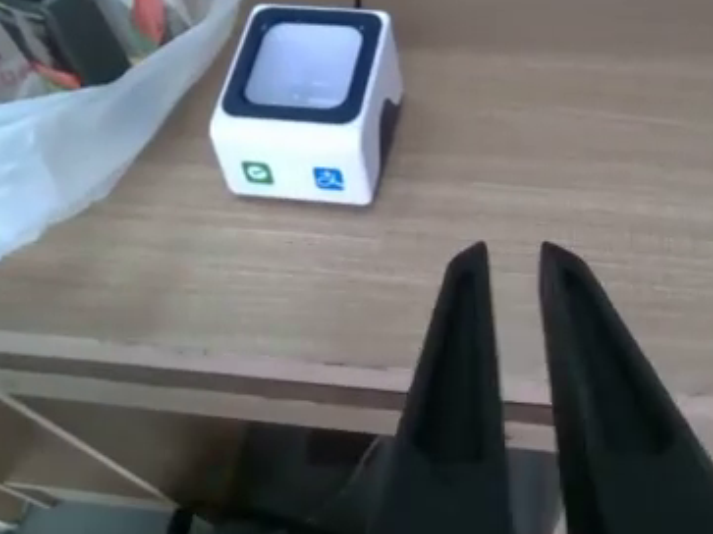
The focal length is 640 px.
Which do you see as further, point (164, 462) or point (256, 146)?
point (164, 462)

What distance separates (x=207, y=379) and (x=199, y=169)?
0.475 ft

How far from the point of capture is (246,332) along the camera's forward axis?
38.3 centimetres

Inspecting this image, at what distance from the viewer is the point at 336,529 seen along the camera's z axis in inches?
38.68

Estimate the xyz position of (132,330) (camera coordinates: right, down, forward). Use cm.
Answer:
(-12.8, 3.8, 39.4)

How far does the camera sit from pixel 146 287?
1.353 feet

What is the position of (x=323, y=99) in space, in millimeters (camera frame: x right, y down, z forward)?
(-18, -101, 401)

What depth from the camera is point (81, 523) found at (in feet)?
3.499

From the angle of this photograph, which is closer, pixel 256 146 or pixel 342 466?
pixel 256 146

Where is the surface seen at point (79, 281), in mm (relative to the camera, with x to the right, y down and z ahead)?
(-167, 10, 421)

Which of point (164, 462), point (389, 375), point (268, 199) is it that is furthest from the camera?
point (164, 462)

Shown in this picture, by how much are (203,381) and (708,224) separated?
13.83 inches

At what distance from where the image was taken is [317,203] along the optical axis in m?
0.434

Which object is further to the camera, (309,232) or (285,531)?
(285,531)

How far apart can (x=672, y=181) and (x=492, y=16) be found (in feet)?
0.733

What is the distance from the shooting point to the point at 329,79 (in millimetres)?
408

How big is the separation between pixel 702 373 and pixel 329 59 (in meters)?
0.293

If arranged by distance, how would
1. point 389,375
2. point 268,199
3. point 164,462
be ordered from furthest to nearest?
point 164,462, point 268,199, point 389,375

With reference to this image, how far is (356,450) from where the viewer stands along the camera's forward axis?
1058 millimetres

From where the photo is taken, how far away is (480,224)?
1.331ft

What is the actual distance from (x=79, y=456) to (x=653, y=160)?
3.005 feet

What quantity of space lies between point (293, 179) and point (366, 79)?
0.077 m

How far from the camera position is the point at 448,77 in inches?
19.53
